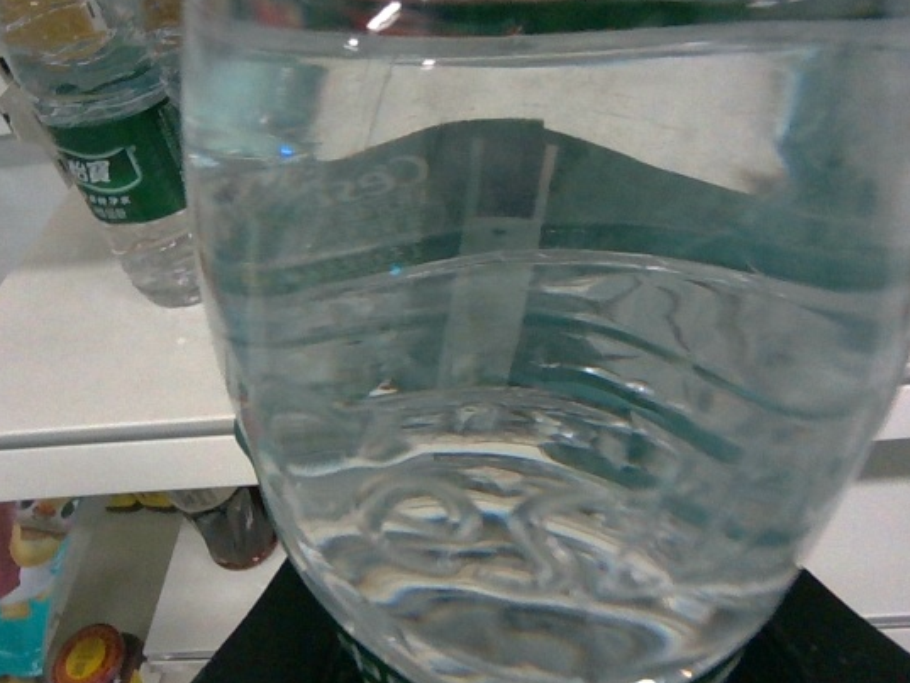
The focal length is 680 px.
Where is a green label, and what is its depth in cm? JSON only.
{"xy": [122, 163], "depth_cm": 31.8}
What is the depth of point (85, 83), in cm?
29.5
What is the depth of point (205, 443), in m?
0.316
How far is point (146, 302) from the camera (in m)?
0.394
